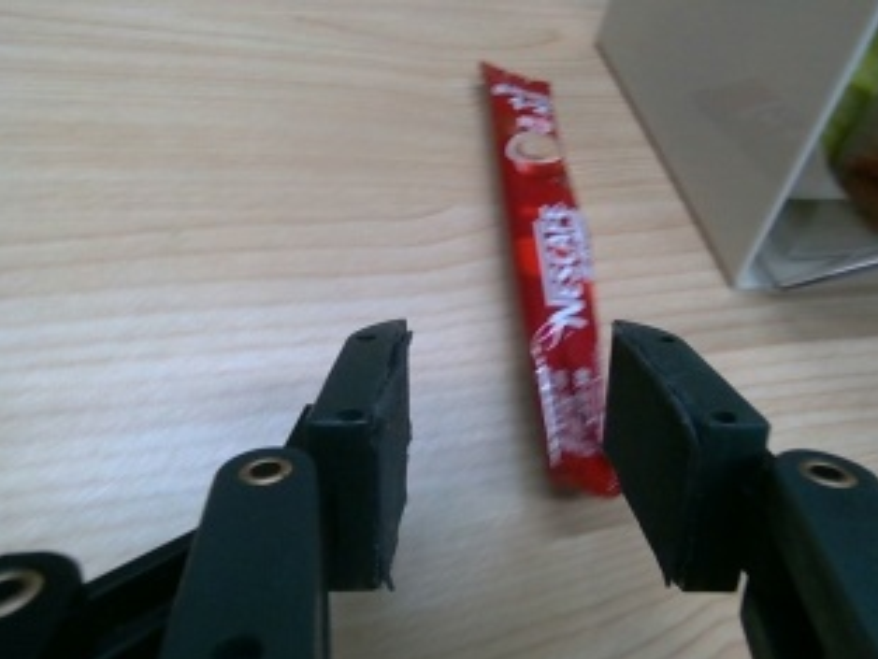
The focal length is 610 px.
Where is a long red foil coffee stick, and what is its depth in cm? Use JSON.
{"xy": [548, 281], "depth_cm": 14.5}
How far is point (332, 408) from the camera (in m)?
0.074
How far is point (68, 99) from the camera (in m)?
0.170
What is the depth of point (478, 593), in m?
0.120
